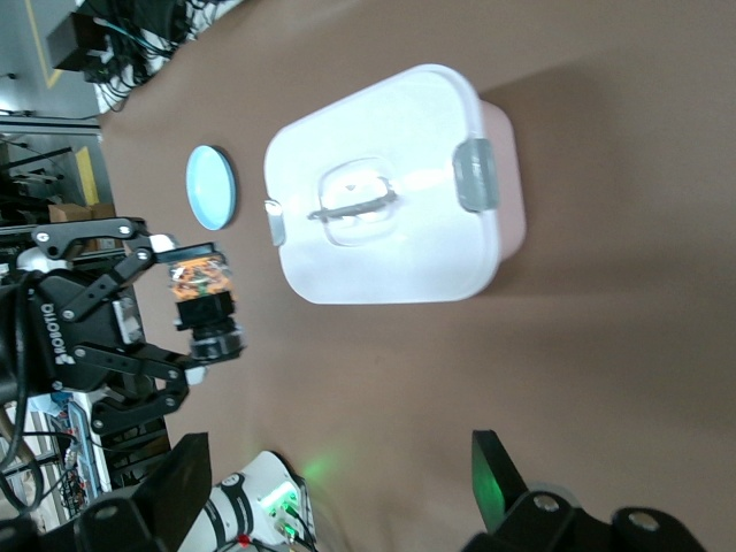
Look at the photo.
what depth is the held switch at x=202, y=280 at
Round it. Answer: 29 centimetres.
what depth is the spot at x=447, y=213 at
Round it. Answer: 44 centimetres.
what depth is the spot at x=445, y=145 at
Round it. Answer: 42 centimetres.
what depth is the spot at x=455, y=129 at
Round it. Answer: 41 centimetres.
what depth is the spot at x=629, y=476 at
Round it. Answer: 52 centimetres.
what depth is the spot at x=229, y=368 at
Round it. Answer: 113 centimetres.
